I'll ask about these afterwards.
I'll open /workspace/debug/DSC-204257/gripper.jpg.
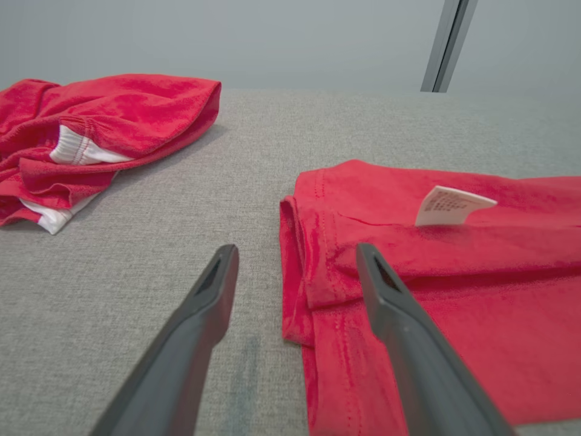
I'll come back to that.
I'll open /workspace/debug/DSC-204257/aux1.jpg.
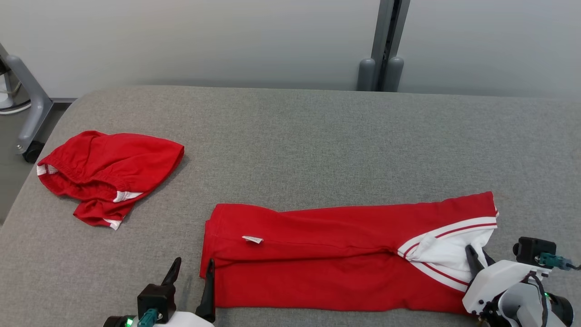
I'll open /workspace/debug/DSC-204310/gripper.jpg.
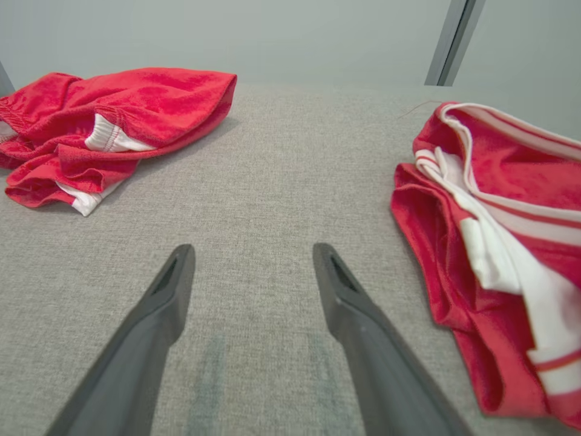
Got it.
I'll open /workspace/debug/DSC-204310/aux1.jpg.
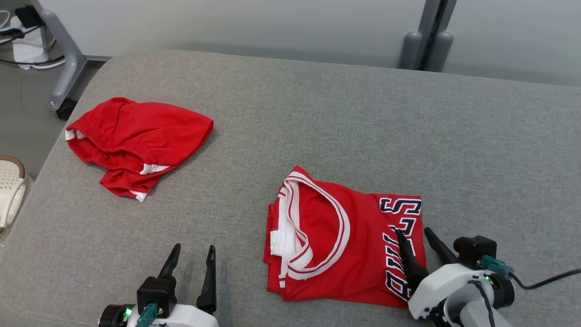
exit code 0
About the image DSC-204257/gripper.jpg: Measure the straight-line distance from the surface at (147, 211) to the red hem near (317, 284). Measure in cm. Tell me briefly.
Best guess: 12.7 cm.
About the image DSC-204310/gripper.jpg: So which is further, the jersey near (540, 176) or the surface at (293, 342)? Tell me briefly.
The jersey near (540, 176) is more distant.
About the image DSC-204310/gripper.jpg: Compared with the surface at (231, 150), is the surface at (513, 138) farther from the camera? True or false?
False
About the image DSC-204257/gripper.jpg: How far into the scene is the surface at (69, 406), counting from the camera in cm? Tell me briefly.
12.0 cm from the camera.
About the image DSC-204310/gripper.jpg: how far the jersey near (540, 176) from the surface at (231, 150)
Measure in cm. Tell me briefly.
About 20.1 cm.
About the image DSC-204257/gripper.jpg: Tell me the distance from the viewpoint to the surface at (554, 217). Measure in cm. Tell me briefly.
Somewhere near 17.5 cm.
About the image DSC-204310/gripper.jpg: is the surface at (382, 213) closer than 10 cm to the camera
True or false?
False
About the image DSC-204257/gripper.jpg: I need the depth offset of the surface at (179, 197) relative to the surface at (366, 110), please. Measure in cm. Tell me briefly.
That's about -11.0 cm.
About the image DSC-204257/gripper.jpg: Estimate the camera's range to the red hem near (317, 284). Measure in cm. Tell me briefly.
The camera is 14.0 cm from the red hem near (317, 284).
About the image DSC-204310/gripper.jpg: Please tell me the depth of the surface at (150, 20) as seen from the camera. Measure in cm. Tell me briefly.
The camera is 57.8 cm from the surface at (150, 20).
